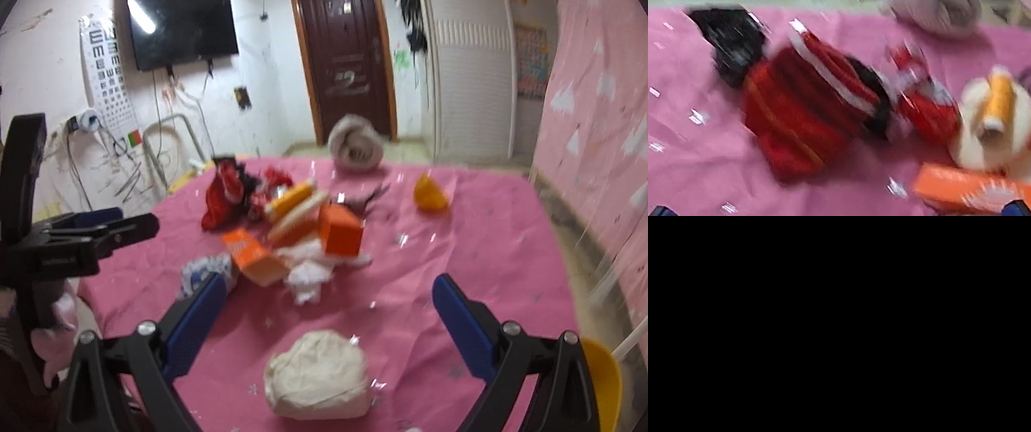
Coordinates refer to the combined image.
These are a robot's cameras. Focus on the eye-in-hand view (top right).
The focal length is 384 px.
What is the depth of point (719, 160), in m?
0.227
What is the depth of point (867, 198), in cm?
21.3
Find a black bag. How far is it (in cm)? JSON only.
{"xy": [732, 42], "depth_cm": 27.1}
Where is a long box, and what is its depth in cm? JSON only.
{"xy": [999, 194], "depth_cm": 17.8}
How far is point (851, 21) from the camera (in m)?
0.374
